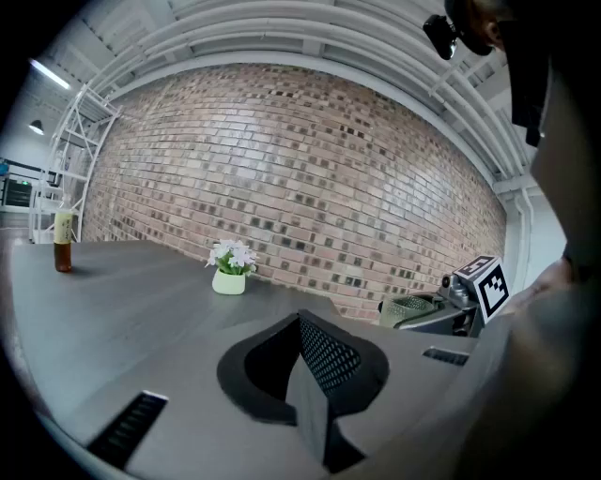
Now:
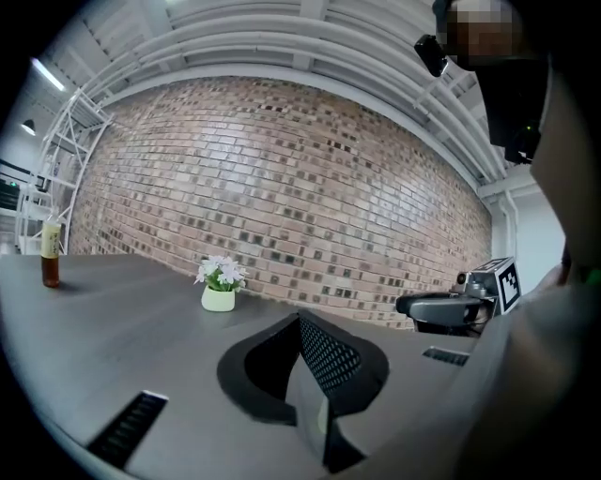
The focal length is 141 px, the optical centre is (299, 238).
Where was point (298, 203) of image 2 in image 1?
[310, 189]
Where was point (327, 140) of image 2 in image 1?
[340, 125]
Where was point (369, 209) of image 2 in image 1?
[382, 197]
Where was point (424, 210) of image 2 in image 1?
[439, 201]
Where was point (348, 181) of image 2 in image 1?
[362, 168]
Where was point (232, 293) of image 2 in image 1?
[242, 277]
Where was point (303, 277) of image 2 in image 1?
[314, 264]
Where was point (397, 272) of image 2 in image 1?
[409, 263]
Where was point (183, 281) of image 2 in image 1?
[194, 266]
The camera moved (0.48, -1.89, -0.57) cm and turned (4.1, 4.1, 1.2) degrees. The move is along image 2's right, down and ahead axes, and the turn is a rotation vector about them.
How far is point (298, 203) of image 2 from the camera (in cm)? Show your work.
In image 1: (310, 189)
Lens distortion: small
Corrected for the turn = (310, 189) rotated by (-4.1, -4.1, -1.2) degrees = (299, 200)
Shift in y = 200 - 203 = -3 px, too small to triangulate
Depth ~ 75.4 cm
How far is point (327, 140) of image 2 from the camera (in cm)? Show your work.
In image 1: (340, 125)
Lens distortion: too large to triangulate
Depth ~ 80.6 cm
